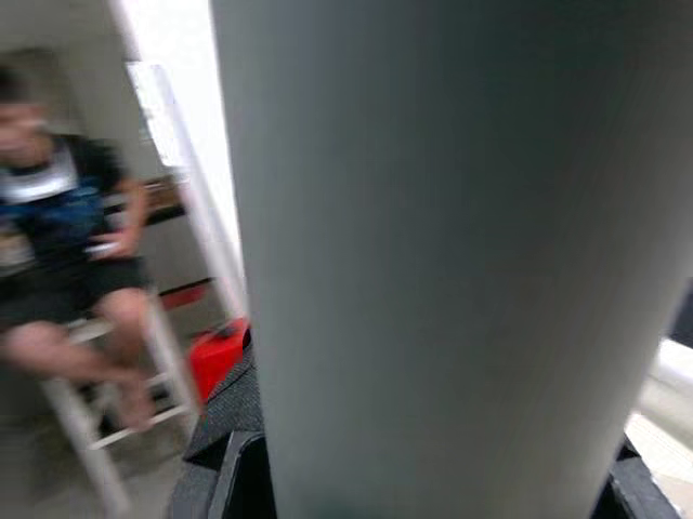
the spot at [571, 50] depth ... 0.037 m.
the spot at [560, 48] depth ... 0.037 m.
the spot at [455, 66] depth ... 0.038 m.
the spot at [628, 497] depth ... 0.061 m.
the spot at [600, 227] depth ... 0.043 m.
the spot at [213, 453] depth ... 0.066 m.
